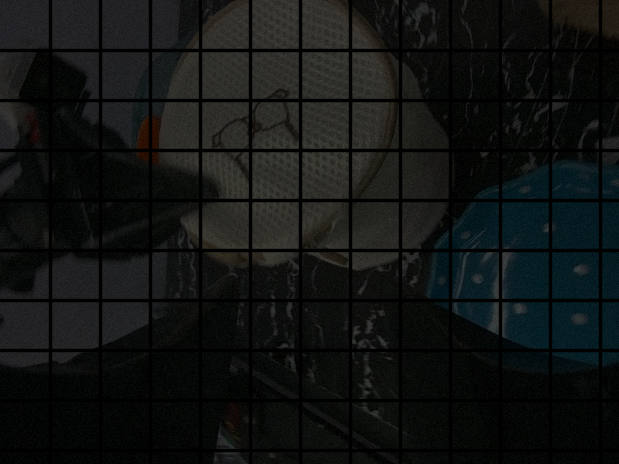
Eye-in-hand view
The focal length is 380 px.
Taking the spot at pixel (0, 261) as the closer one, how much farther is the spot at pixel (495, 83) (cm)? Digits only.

3.9

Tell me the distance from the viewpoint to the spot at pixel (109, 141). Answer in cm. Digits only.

26.1

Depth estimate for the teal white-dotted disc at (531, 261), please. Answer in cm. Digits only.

26.5

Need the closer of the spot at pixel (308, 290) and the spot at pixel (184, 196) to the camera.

spot at pixel (184, 196)

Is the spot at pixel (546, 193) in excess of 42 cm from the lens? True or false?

false

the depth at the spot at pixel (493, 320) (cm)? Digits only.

28.4

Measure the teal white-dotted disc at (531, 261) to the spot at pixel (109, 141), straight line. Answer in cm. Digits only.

30.7

